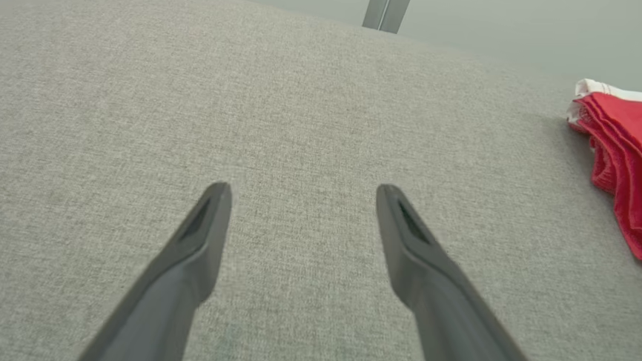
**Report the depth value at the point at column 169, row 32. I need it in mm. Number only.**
293

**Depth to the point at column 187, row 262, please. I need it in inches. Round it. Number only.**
3

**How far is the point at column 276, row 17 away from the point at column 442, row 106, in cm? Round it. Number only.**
19

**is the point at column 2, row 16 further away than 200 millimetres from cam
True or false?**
true

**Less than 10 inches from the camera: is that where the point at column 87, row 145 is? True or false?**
true

